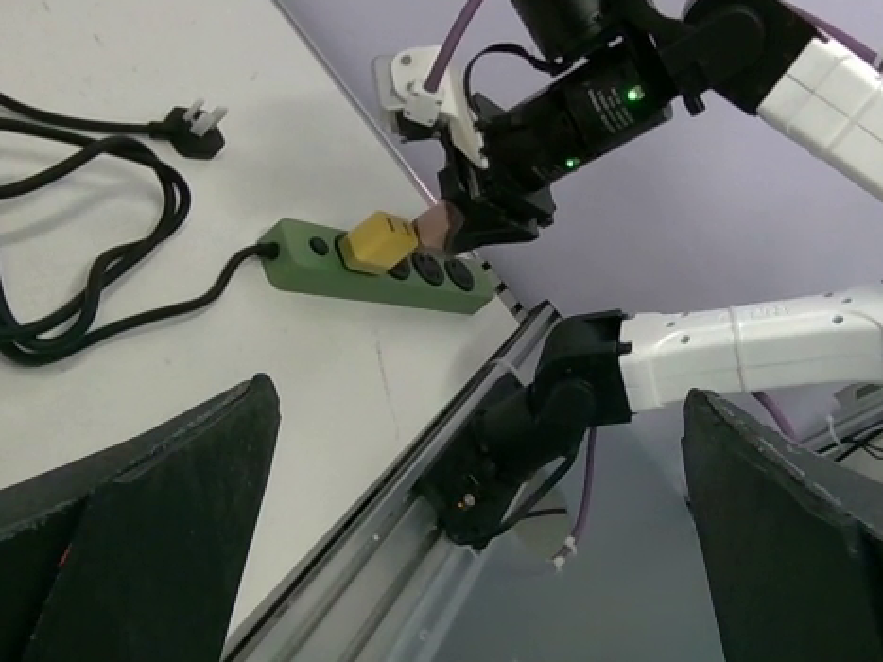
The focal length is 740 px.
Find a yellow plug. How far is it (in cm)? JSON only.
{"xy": [382, 241], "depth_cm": 54.4}
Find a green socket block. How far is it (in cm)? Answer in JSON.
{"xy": [441, 284], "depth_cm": 65.8}
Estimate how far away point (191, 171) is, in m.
0.532
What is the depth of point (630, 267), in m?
0.828
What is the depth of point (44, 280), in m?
0.393
